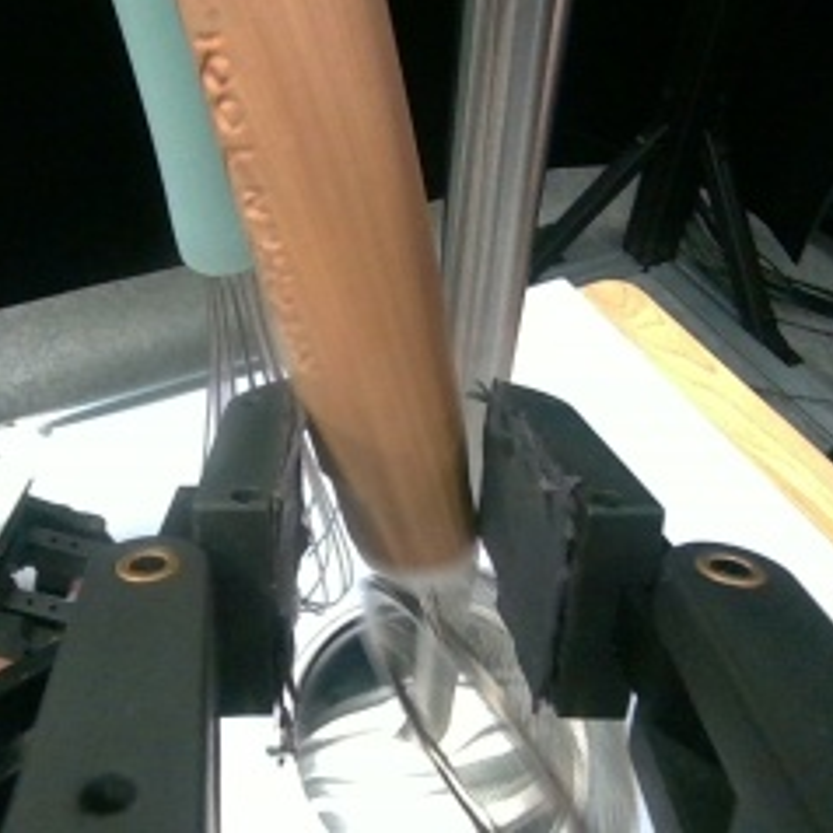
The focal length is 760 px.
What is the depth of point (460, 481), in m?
0.10
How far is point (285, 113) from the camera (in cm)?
8.0
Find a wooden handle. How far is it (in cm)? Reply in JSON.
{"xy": [295, 50], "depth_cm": 7.8}
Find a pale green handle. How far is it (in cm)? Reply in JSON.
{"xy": [190, 166], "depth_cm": 14.3}
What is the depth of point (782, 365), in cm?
135.2
